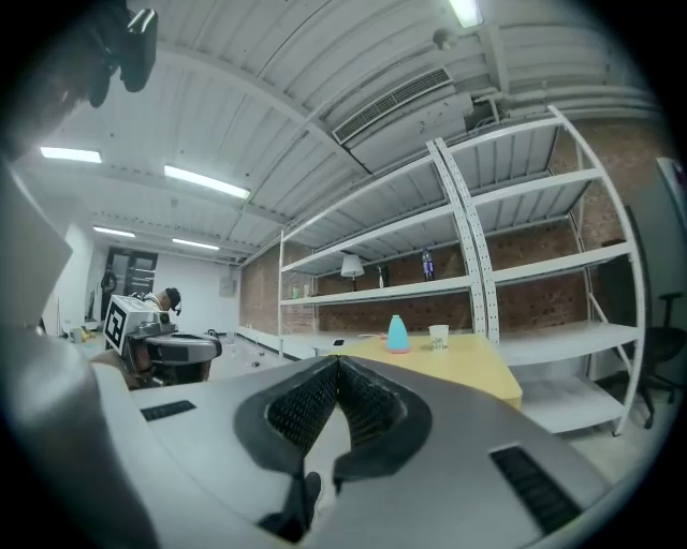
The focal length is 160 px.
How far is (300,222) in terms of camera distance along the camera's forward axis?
3.011 m

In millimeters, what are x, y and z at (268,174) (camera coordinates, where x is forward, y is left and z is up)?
(2074, 1065, 1503)

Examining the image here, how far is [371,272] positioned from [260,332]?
10.752 ft

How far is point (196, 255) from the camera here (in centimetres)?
415.6

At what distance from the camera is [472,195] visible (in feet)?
3.820

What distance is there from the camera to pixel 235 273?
5338 millimetres

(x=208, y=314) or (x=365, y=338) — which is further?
(x=208, y=314)

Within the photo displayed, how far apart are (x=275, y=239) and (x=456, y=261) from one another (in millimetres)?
3410

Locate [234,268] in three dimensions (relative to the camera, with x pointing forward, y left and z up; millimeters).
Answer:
(5342, 3887, 236)

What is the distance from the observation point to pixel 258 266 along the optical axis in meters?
4.297

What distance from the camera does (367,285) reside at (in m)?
1.865

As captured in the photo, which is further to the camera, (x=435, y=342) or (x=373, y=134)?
(x=373, y=134)

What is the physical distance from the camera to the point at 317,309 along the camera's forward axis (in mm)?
2368

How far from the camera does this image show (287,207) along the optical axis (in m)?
2.946

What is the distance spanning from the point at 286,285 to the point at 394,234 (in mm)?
2466

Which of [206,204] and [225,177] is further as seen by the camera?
[206,204]

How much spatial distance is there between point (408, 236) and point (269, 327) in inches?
132.25
